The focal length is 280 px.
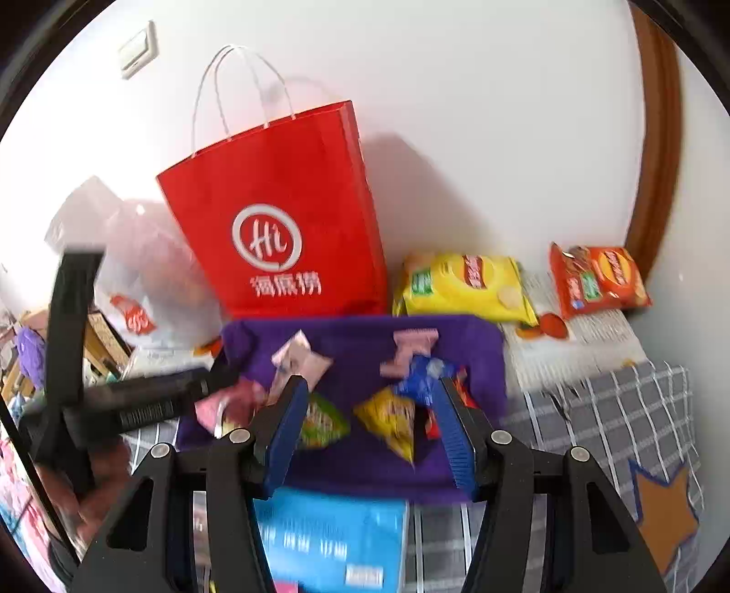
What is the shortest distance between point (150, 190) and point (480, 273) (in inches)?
21.06

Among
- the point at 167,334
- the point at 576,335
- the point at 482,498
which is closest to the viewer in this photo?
the point at 482,498

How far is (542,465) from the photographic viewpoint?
0.063 metres

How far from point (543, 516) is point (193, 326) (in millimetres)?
497

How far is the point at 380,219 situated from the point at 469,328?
191mm

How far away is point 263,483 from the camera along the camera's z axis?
0.062 m

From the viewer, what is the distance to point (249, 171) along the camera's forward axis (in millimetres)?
226

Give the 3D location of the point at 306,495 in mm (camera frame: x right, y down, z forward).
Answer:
(-49, 140, 177)

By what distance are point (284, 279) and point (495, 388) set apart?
26.0 cm

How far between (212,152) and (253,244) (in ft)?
0.381

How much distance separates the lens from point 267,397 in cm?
28.6

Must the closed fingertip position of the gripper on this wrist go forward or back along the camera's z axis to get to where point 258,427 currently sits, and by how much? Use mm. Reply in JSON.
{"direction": "back", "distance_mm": 50}

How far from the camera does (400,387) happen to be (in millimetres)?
252

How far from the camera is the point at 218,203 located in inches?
9.95

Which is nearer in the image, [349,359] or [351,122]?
[351,122]

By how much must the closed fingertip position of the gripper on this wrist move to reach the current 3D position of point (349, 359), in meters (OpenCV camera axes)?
(-0.027, 0.022, 0.209)

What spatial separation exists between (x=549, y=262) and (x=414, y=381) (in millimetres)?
327

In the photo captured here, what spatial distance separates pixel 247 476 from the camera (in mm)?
62

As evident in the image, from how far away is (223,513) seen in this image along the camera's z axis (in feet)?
0.147

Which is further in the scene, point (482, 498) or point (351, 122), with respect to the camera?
point (351, 122)

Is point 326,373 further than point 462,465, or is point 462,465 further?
point 326,373

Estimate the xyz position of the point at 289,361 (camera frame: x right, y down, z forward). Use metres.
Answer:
(-0.100, 0.061, 0.330)

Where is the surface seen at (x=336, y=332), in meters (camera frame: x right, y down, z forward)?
(-0.044, 0.028, 0.352)

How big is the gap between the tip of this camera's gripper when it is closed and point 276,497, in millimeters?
141

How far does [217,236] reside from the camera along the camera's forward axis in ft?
0.933

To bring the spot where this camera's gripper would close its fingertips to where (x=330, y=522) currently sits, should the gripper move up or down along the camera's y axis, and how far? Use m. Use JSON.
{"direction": "down", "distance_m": 0.115}

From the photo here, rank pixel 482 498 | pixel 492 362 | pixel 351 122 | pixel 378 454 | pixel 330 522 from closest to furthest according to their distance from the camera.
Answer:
1. pixel 482 498
2. pixel 330 522
3. pixel 351 122
4. pixel 378 454
5. pixel 492 362
